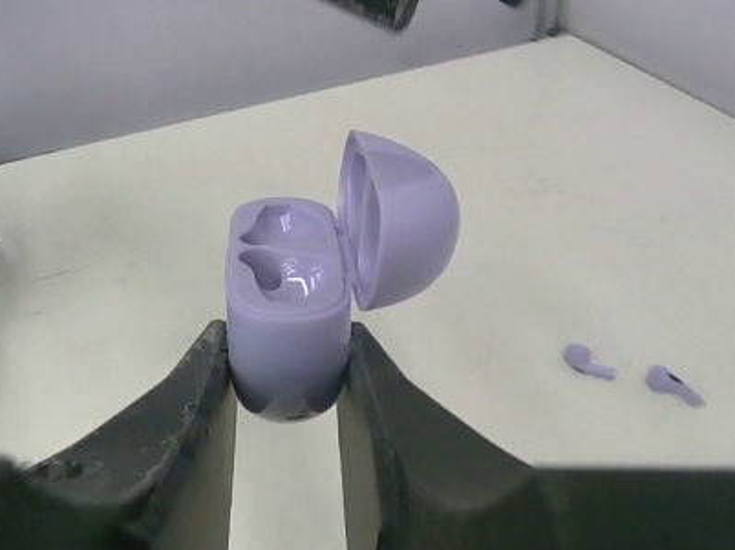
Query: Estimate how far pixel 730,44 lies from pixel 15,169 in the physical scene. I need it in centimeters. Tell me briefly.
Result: A string stretched from pixel 15,169 to pixel 730,44 would measure 70.7 cm.
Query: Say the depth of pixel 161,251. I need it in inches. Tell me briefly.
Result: Along the camera's viewing axis, pixel 161,251 is 22.0 in out.
